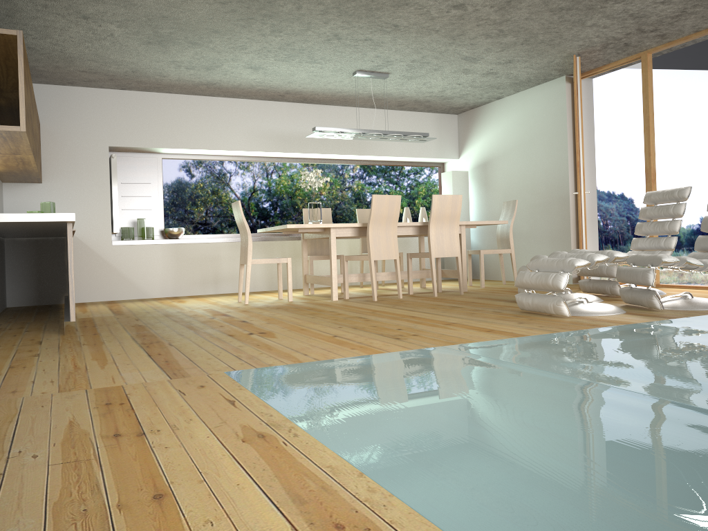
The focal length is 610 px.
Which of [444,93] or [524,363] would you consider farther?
[444,93]

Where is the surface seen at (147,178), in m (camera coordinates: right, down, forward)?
(-2.56, -0.86, 7.61)

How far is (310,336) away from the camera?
363 centimetres

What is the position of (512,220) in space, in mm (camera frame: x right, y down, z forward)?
(1868, -309, 7217)

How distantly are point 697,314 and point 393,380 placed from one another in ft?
8.75

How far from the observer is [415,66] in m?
6.62

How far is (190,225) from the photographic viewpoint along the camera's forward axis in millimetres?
7883

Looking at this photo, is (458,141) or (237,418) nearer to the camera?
(237,418)

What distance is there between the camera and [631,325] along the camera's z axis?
3630 millimetres

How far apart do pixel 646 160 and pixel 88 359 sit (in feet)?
18.6

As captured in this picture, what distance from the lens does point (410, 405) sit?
6.49 feet

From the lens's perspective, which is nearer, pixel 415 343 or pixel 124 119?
pixel 415 343

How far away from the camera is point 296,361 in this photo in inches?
112

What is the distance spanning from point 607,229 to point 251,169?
16394 mm

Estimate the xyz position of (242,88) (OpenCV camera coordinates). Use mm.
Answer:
(-1327, -1881, 7286)

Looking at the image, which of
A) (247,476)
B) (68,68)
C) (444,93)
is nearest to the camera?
(247,476)

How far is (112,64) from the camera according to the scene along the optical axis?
20.3 ft

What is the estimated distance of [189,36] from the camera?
5.46m

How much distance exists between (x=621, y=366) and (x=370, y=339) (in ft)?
4.53

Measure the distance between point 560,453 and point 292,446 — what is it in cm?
67

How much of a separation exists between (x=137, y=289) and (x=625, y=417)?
20.9 ft

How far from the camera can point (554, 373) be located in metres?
2.38

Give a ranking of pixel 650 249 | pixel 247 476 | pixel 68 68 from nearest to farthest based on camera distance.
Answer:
pixel 247 476
pixel 650 249
pixel 68 68
